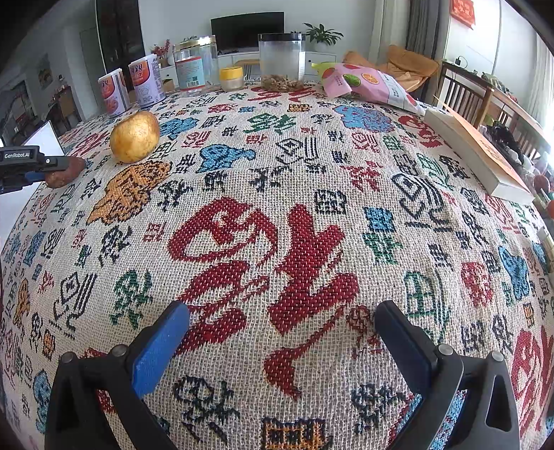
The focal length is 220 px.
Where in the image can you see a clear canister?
(282, 63)

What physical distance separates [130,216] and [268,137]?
0.507ft

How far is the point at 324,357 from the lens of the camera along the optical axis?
0.295 ft

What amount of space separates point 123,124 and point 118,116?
1.062 feet

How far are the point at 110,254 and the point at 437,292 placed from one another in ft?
0.754

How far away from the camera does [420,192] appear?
152 millimetres

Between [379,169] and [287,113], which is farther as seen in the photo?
[287,113]

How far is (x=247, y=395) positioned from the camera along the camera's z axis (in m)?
0.079

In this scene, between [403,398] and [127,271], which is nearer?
[403,398]

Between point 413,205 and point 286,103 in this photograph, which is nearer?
point 413,205

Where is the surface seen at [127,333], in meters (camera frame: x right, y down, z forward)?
(-0.089, 0.062, 0.096)

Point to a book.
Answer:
[473, 152]

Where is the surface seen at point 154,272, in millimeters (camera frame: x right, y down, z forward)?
(-78, 29, 121)

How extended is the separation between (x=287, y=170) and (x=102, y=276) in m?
0.161

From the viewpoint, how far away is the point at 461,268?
4.55 inches

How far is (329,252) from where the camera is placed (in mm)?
129

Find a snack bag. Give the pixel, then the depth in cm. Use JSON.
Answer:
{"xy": [367, 84], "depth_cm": 28.5}

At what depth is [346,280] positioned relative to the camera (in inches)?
4.60

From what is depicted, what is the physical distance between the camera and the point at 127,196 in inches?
6.65

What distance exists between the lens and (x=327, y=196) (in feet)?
0.512

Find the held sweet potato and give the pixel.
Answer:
(64, 173)
